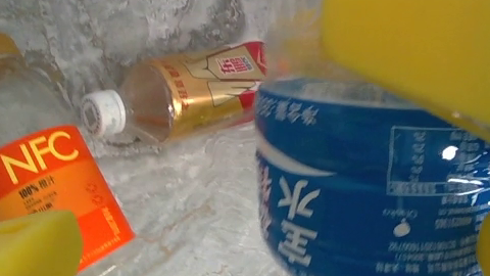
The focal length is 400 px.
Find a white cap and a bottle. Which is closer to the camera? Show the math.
White cap: at (102, 107), depth ≈ 25.8 cm
Bottle: at (28, 156), depth ≈ 20.5 cm
Depths: 20.5 < 25.8
Closer to the camera: bottle
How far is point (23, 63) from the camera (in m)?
0.27
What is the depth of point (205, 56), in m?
0.32
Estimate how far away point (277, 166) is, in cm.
9.8
